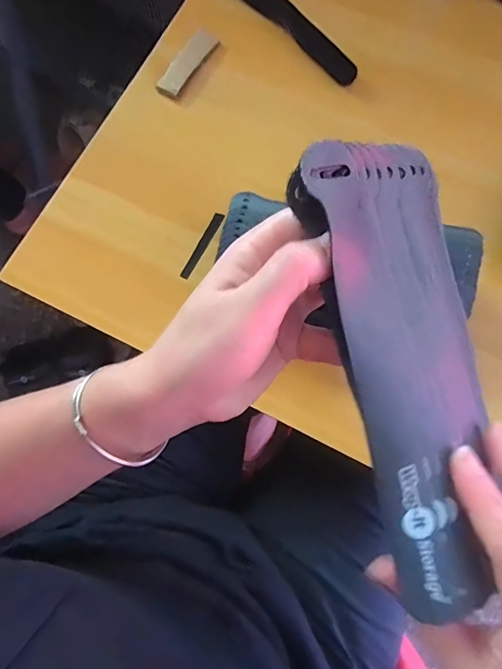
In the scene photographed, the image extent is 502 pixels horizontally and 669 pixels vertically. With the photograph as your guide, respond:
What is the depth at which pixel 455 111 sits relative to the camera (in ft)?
1.471

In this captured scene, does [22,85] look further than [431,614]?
Yes

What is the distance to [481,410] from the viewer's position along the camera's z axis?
0.202 m

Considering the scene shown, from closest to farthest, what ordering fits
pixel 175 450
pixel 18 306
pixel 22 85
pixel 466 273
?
1. pixel 466 273
2. pixel 175 450
3. pixel 22 85
4. pixel 18 306

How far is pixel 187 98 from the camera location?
1.492ft

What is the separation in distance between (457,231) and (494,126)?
18.6 cm

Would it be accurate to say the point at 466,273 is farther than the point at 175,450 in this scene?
No

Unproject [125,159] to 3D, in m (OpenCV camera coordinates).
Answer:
(-0.131, -0.182, 0.440)

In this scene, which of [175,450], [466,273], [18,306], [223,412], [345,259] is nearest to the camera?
[345,259]

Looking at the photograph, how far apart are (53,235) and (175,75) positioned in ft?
0.706

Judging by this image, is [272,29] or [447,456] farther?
[272,29]

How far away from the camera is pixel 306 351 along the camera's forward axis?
22.9 centimetres

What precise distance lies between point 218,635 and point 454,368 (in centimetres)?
20.9

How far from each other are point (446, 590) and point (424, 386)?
0.084 m

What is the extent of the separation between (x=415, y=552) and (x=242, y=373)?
10.4 centimetres

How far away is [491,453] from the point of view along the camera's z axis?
0.613 feet

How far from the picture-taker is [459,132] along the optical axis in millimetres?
446

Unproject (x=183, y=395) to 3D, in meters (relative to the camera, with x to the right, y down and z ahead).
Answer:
(-0.030, 0.027, 0.187)

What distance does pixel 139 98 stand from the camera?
0.444 m

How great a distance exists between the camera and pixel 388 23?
1.721 ft

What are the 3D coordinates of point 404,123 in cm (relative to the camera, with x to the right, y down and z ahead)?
(16.5, -22.6, 45.4)

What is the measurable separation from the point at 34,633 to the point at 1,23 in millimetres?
833

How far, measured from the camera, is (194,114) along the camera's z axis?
455 mm
